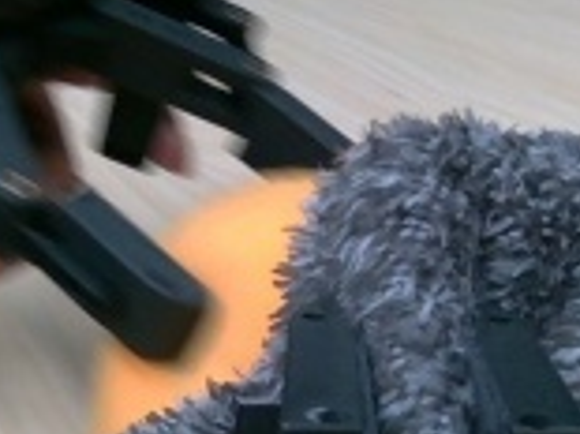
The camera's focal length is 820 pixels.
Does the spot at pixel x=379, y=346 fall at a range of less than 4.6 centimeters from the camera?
no
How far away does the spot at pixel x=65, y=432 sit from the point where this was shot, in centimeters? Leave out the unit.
28.2
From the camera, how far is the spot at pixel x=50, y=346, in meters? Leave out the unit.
0.322
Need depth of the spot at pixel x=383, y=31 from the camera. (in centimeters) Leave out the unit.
54.0
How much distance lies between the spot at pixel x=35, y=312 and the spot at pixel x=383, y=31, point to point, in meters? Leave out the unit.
0.304
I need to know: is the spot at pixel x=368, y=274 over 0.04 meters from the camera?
yes
